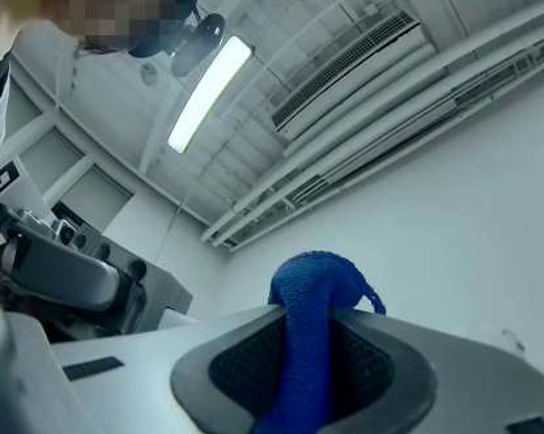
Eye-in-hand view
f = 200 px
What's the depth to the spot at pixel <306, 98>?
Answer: 126.1 centimeters
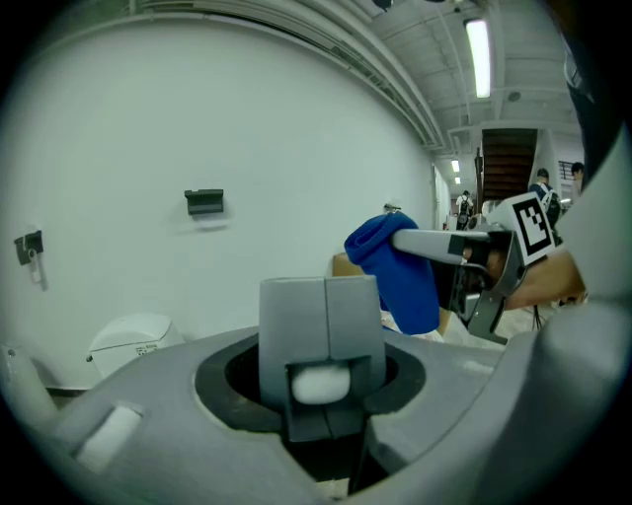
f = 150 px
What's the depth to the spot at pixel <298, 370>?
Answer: 6.2 centimeters
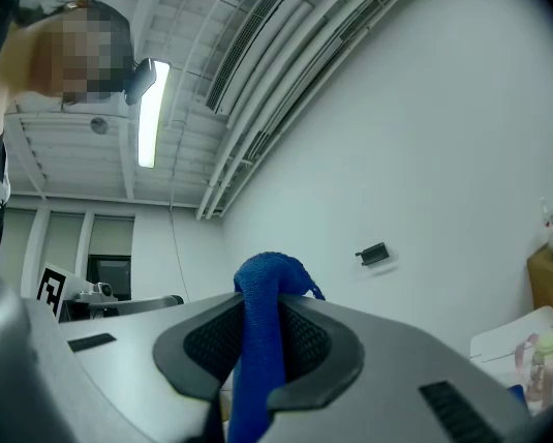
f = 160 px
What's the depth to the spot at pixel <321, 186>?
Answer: 126.0 centimeters
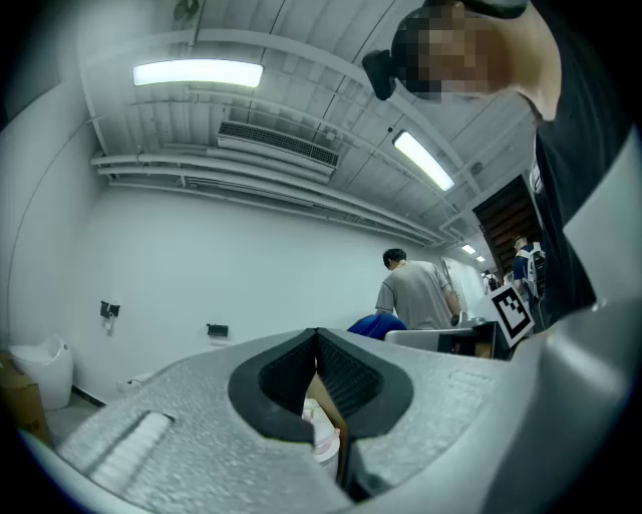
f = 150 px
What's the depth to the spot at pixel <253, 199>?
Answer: 180.3 centimeters
